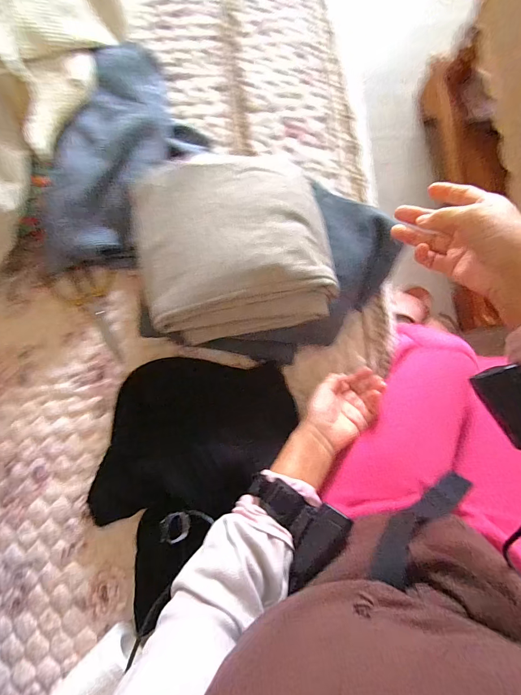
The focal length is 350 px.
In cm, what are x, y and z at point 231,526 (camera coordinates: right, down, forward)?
(-2.8, 17.3, 33.5)

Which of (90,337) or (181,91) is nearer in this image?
(90,337)

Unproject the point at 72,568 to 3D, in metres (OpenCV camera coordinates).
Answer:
(-0.240, 0.282, 0.442)

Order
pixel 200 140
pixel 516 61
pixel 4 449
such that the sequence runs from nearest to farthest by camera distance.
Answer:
pixel 4 449 → pixel 200 140 → pixel 516 61

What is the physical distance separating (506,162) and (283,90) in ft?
1.66

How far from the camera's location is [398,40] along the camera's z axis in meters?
1.42

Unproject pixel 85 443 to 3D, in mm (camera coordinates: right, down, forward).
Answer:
(-241, 132, 474)

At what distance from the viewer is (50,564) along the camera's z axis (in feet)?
1.45

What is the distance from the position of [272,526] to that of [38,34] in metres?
0.68

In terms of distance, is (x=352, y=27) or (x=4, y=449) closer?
(x=4, y=449)

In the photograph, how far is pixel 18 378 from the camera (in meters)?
0.49

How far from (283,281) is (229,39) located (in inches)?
19.81

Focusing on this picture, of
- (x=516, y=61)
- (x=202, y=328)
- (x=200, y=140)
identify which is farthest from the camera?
(x=516, y=61)

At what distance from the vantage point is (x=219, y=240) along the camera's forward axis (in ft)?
1.34

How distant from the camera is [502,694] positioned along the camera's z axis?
0.18 metres

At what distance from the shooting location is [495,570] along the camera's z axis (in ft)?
1.02

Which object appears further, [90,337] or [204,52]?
[204,52]

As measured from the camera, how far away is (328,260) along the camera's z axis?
45.9 centimetres

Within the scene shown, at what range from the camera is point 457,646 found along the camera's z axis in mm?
213

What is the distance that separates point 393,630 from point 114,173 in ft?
1.97

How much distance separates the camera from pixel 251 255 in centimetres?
41.5

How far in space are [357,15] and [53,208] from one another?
6.389ft

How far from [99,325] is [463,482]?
0.54 metres
